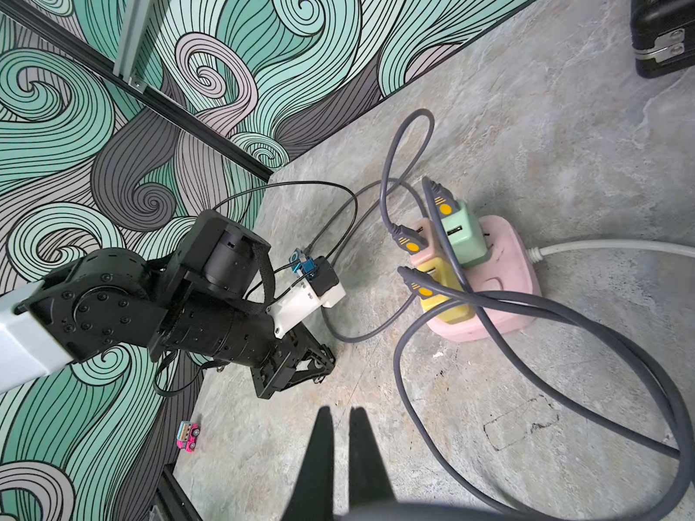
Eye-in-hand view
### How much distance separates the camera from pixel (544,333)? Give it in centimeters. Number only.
24.0

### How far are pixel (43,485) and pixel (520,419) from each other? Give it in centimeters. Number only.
76.0

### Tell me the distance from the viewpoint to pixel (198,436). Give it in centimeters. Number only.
55.3

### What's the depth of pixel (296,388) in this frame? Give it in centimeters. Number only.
41.2

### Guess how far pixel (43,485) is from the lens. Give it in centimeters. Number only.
49.8

